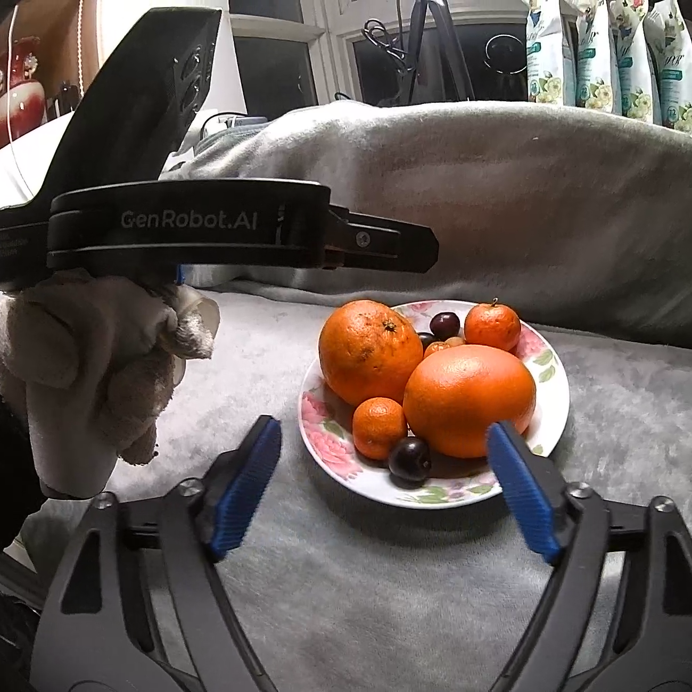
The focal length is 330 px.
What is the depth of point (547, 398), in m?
0.18
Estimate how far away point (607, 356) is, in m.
0.23
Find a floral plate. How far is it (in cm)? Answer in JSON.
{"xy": [463, 482], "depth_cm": 15.7}
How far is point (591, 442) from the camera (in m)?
0.17
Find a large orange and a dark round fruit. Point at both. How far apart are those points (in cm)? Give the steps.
Large orange: pixel (460, 390), depth ≈ 15.8 cm
Dark round fruit: pixel (410, 464), depth ≈ 15.8 cm
Offset across the image ≈ 4.6 cm
Depth offset = 15.8 - 15.8 = 0.0 cm
Straight-line distance = √(offset across the image² + depth offset²) = √(4.6² + 0.0²) = 4.6 cm
